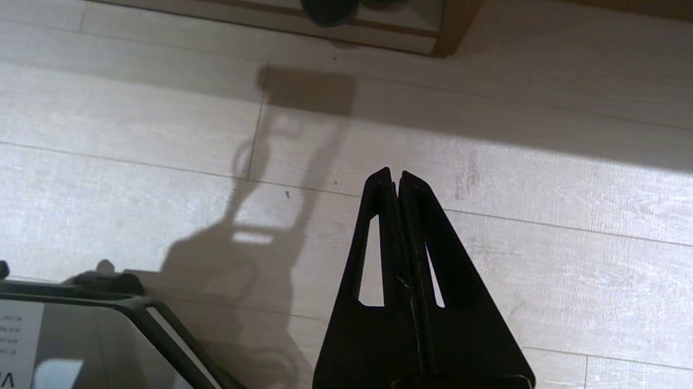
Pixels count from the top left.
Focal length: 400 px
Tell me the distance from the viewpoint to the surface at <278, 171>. 25.3 in
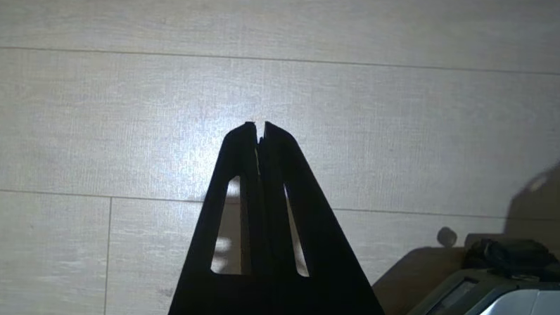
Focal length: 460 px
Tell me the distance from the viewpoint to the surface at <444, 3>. 25.7 in
